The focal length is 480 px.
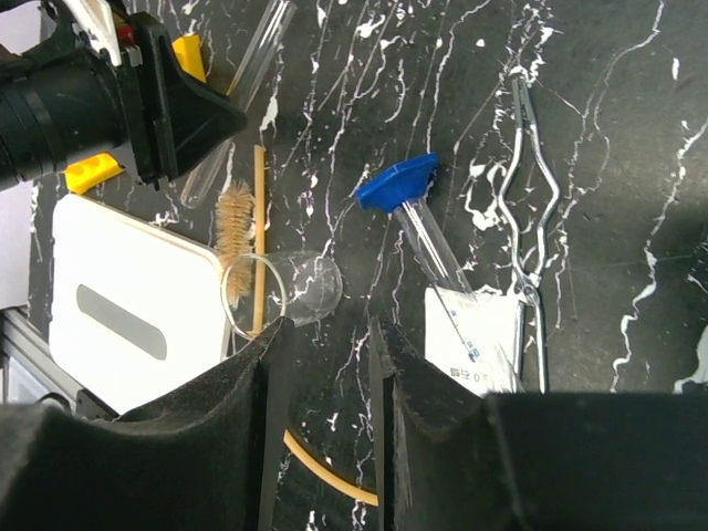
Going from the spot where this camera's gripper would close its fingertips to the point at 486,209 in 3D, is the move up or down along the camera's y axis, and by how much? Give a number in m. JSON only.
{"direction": "up", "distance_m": 0.053}

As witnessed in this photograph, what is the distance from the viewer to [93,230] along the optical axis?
0.51m

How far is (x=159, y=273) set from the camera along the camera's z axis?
45.7 centimetres

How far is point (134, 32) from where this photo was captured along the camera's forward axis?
0.797ft

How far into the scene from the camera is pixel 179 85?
281 mm

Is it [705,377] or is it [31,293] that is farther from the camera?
[31,293]

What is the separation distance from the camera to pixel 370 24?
322 mm

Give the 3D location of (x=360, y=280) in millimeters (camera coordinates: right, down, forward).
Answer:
(4, 11, 346)

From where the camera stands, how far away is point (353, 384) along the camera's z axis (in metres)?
0.36

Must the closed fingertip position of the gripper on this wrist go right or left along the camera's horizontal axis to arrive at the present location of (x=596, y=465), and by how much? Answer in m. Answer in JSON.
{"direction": "right", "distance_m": 0.024}

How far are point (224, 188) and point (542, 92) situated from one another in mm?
264

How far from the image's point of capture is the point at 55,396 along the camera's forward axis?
62.6 cm

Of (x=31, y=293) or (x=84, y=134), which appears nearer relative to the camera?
(x=84, y=134)

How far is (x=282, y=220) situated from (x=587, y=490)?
361mm

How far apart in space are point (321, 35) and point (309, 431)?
303mm

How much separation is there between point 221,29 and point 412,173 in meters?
0.24

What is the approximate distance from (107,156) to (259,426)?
1.531 ft

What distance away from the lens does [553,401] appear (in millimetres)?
34

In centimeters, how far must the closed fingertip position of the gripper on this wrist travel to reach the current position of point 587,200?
18.3

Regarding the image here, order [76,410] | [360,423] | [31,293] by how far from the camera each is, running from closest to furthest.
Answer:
[360,423], [76,410], [31,293]

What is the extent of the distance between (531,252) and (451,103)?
4.07 inches

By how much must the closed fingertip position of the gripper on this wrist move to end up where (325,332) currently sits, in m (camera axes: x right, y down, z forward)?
(-0.014, 0.032, 0.219)

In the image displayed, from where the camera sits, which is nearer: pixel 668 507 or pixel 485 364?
pixel 668 507

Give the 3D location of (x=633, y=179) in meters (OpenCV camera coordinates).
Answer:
(0.144, -0.044, 0.247)

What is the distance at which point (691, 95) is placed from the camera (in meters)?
0.23

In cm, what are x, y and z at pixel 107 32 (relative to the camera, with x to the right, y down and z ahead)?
(-11.8, -11.2, 22.9)

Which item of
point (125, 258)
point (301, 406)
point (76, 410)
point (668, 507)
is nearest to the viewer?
point (668, 507)
